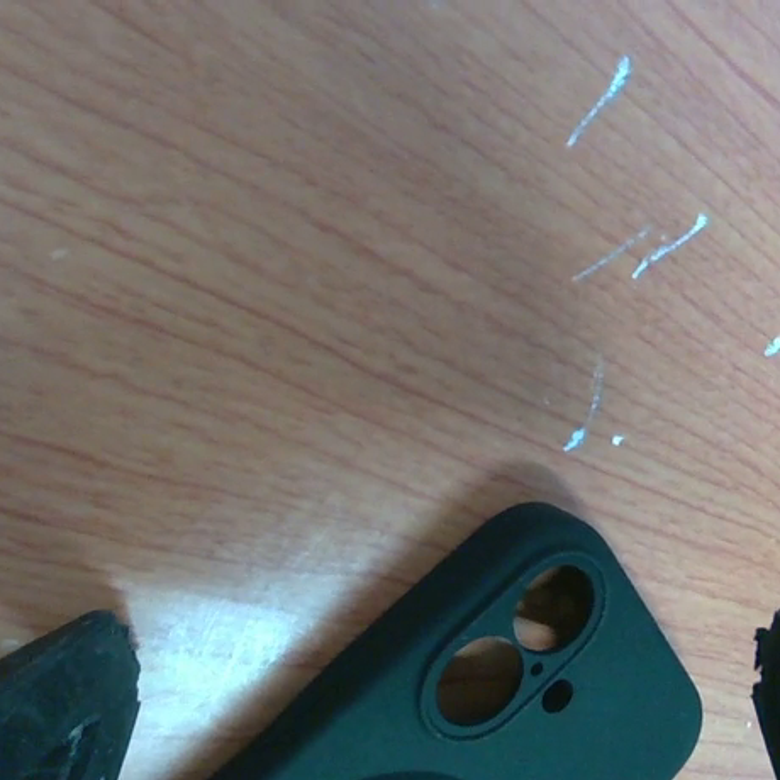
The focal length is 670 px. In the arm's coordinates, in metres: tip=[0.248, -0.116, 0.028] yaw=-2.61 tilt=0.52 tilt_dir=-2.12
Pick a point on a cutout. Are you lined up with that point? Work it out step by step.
Cutout: pixel (480, 679)
Where the gripper would land: (402, 605)
Offset right in the image ≈ 0.014 m
Offset up in the image ≈ -0.016 m
Image right, in the arm's axes = (cos(yaw), sin(yaw)) = (cos(-2.61), sin(-2.61)) = (-0.862, -0.507)
Image up, in the arm's axes = (-sin(yaw), cos(yaw)) = (0.507, -0.862)
Move = offset right * image right + offset up * image up = 0.014 * (-0.862, -0.507) + (-0.016) * (0.507, -0.862) = (-0.020, 0.007) m
New position = tip + move = (0.248, -0.116) + (-0.020, 0.007) = (0.228, -0.109) m
Length of the move = sqrt((-0.020)^2 + 0.007^2) = 0.021 m
Lined up (within 0.02 m)? 0.021 >= 0.02, so no
